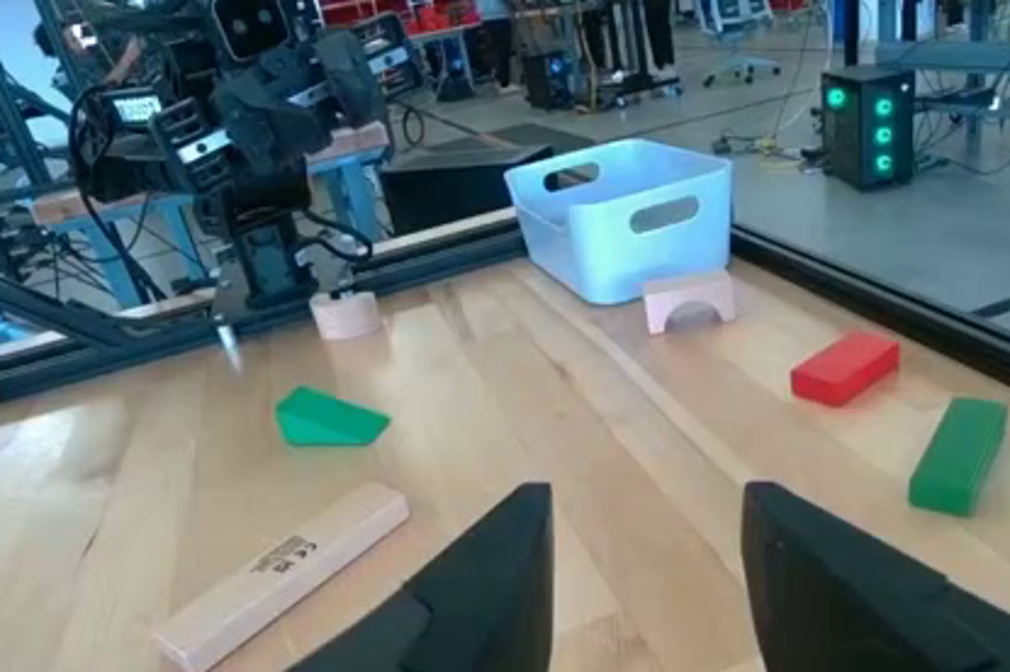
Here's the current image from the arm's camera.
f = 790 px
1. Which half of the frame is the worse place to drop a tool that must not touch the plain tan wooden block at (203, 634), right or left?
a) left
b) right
a
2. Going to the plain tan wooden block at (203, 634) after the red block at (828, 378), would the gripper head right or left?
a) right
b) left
b
